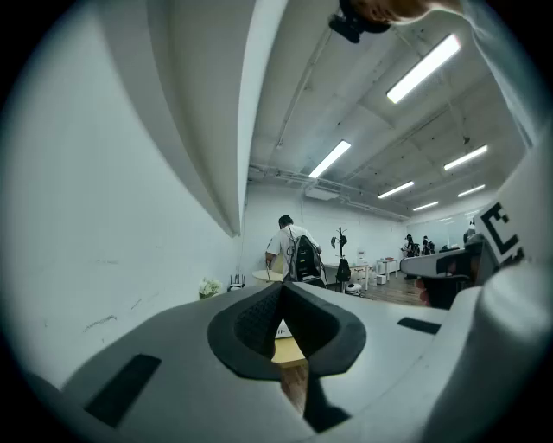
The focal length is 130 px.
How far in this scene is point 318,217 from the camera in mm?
3997

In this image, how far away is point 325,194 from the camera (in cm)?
369.3

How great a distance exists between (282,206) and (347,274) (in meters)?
2.447

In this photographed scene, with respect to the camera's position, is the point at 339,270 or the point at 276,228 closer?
the point at 339,270

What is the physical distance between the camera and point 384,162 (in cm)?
282.7

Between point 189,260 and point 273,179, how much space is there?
346.7cm

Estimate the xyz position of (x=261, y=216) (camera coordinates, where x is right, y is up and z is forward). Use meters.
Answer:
(-0.443, 0.095, 3.558)

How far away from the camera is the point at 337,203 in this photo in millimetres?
4295

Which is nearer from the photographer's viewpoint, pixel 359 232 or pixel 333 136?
pixel 333 136

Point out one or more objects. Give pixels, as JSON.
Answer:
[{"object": "table", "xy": [290, 348]}]

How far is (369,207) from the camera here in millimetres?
4082

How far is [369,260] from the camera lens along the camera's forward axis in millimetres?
4122

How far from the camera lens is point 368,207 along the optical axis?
4.082 metres

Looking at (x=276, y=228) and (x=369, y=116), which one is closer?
(x=369, y=116)

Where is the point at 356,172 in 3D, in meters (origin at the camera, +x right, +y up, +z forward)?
(2.212, 1.335, 3.219)

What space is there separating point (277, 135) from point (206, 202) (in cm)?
204.3

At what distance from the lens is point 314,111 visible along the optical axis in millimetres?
1659

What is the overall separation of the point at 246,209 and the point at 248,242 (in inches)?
35.18
